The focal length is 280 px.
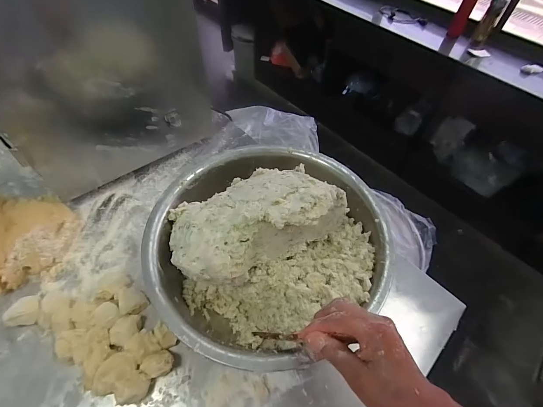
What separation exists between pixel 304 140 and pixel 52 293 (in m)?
1.06

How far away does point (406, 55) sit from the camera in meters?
1.62

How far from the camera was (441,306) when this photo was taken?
0.50 meters

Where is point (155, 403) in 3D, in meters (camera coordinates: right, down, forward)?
(-0.166, 0.288, 0.425)

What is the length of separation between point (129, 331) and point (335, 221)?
0.37 meters

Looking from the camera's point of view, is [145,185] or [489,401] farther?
[489,401]

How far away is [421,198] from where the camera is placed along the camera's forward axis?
1.56m

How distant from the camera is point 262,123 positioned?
1.34 metres

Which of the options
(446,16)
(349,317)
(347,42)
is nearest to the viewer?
(349,317)

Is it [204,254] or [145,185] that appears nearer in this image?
[204,254]

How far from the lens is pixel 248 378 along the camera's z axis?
438mm

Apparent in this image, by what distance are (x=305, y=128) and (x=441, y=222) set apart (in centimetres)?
94.9

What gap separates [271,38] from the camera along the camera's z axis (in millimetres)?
2336

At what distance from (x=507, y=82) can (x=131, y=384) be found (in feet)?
5.83

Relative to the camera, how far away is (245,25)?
237.2 cm

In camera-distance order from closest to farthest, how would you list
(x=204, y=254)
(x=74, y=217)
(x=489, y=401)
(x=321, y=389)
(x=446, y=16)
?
(x=204, y=254) → (x=321, y=389) → (x=74, y=217) → (x=489, y=401) → (x=446, y=16)

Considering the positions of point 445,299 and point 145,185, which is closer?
point 445,299

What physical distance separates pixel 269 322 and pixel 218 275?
12.1 cm

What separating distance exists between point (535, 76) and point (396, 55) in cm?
71.3

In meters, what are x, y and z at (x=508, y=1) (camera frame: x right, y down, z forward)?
(1.126, -0.961, 1.253)

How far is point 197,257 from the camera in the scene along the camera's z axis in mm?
389

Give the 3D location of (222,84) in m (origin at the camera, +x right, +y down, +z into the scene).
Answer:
(-0.396, -0.973, 2.303)

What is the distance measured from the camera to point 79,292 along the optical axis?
20.11 inches
